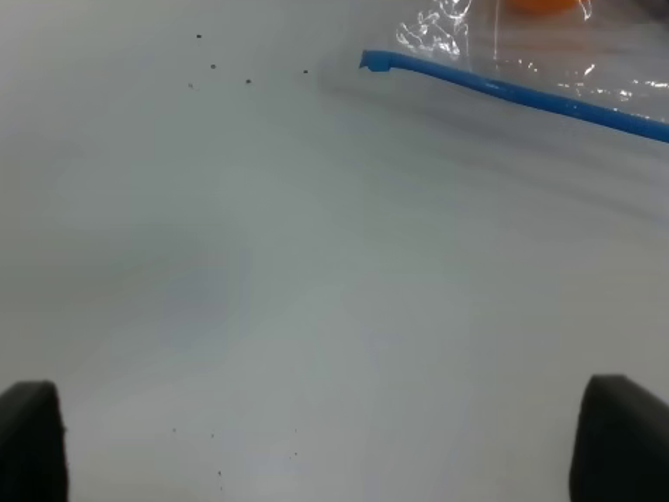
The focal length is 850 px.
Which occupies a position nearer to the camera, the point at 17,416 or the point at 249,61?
the point at 17,416

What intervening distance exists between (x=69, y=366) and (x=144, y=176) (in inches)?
4.44

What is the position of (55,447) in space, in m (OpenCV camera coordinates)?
(-0.038, 0.027, 0.117)

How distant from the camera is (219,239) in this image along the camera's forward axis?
1.472ft

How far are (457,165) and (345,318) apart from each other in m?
0.118

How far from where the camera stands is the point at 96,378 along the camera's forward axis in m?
0.407

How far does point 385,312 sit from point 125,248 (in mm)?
139

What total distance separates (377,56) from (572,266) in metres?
0.168

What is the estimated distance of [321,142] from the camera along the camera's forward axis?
0.483 meters

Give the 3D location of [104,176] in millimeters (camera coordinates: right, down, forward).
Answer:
(-126, -41, 461)

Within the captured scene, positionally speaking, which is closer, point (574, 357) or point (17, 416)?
point (17, 416)

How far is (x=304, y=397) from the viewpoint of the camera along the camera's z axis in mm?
406

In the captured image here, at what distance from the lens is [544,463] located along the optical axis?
39.0cm

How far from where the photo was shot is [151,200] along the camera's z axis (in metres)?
0.456

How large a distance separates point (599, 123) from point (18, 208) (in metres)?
0.326

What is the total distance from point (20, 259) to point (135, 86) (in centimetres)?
12.3

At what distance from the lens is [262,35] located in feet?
1.701

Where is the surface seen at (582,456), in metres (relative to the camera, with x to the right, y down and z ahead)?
(0.035, 0.029, 0.124)

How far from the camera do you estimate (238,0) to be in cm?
53.1

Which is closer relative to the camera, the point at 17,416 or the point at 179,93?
the point at 17,416

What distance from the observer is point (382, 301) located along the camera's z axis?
17.18 inches
